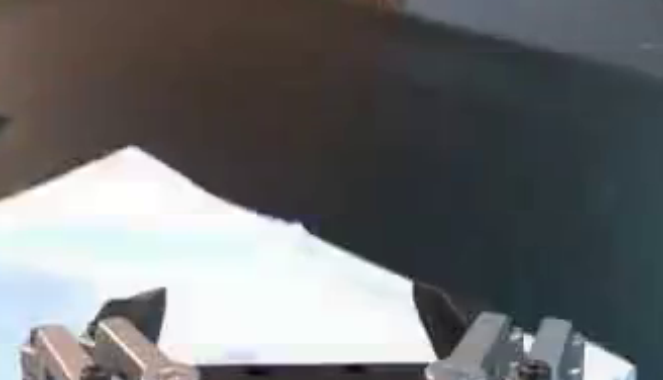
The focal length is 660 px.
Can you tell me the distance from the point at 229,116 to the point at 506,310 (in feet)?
0.762

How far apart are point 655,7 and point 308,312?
3033 mm

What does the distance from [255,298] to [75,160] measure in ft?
0.623

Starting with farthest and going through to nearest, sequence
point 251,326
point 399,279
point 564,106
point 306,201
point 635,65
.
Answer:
point 635,65
point 564,106
point 306,201
point 399,279
point 251,326

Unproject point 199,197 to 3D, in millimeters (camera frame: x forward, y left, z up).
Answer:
(355, 73, -4)

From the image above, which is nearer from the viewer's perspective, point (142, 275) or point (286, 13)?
point (142, 275)

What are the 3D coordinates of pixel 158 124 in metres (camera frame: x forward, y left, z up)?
(0.453, 0.122, 0.046)

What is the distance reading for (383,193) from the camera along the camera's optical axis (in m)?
0.404

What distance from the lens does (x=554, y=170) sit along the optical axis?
428 millimetres

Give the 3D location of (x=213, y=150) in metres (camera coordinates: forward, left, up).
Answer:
(0.431, 0.079, 0.026)

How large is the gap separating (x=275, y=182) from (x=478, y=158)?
0.132 metres

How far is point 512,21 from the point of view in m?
2.707

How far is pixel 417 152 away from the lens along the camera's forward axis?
1.441 feet

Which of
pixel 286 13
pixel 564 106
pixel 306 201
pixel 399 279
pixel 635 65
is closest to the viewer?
pixel 399 279

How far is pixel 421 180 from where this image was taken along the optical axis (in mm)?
415

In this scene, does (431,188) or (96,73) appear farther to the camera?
(96,73)

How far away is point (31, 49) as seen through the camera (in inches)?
21.09

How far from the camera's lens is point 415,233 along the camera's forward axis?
0.374 meters

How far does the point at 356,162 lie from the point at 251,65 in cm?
15.5

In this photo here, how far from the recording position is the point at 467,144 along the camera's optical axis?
0.447 metres

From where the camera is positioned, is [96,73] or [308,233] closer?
[308,233]

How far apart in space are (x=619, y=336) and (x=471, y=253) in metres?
0.078

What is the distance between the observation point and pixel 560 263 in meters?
0.362
